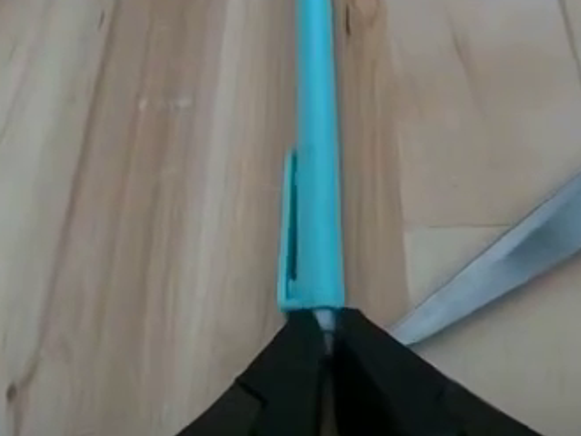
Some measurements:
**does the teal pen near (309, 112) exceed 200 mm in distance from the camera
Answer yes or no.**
No

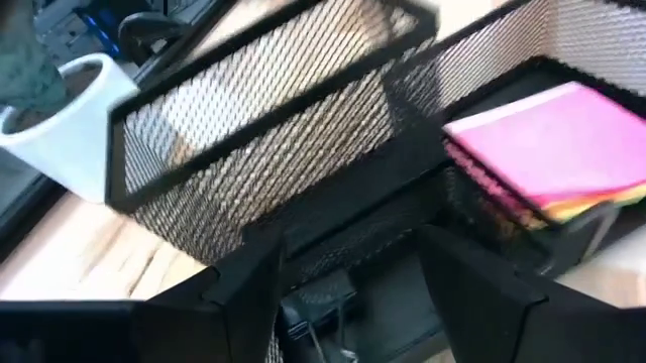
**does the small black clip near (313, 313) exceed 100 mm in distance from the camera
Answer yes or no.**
Yes

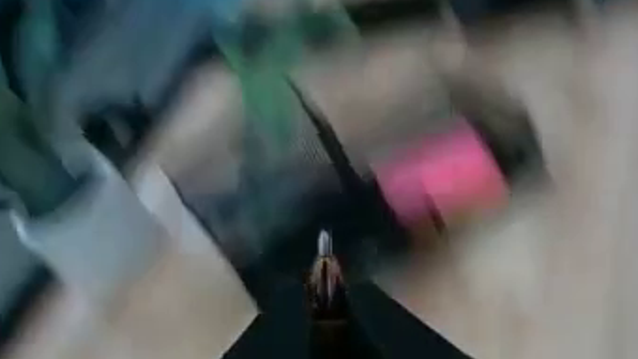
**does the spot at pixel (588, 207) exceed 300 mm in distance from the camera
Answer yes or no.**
Yes

